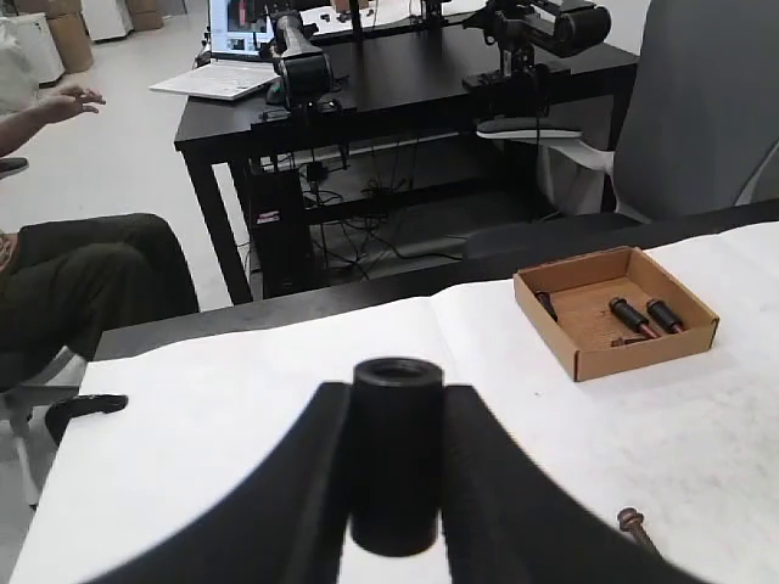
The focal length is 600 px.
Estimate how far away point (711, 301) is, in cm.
68.7
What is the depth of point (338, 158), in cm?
306.0
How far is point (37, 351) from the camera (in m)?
1.285
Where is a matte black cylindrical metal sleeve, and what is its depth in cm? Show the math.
Pixel: (397, 481)
Endpoints: (391, 556), (397, 358)
Size in the image = sqrt((397 - 391)^2 + (556 - 358)^2) = 198 px
Actual size: about 3.5 cm
Distance = focal length * actual size / size in the image = 600 * 3.5 / 198 = 10.6 cm
